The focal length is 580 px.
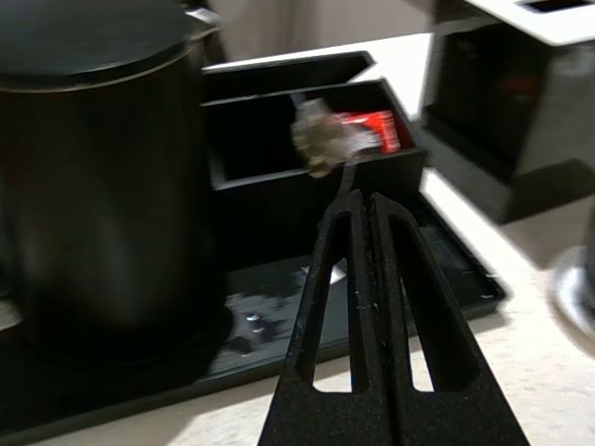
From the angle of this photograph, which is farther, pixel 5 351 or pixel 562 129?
pixel 562 129

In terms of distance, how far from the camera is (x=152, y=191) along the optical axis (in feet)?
0.990

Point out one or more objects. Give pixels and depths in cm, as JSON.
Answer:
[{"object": "kettle", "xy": [77, 173], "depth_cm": 27.4}]

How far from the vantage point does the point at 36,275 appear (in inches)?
12.48

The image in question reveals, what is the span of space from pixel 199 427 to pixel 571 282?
285 mm

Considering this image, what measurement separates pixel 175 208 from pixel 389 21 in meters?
1.245

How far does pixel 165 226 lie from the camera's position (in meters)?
0.320

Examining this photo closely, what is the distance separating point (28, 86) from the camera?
245mm

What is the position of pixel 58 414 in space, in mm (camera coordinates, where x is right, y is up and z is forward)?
(-133, -107, 321)

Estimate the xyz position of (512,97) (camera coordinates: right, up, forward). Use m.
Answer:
(0.163, 0.095, 0.435)

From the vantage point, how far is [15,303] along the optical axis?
346 mm

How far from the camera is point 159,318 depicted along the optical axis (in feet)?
1.152

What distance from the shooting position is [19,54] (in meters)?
0.254

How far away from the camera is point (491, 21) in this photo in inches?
17.26

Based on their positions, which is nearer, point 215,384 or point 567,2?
point 215,384

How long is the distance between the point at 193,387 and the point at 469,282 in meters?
0.205

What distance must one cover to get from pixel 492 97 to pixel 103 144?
31.2 cm

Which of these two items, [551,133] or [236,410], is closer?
[236,410]
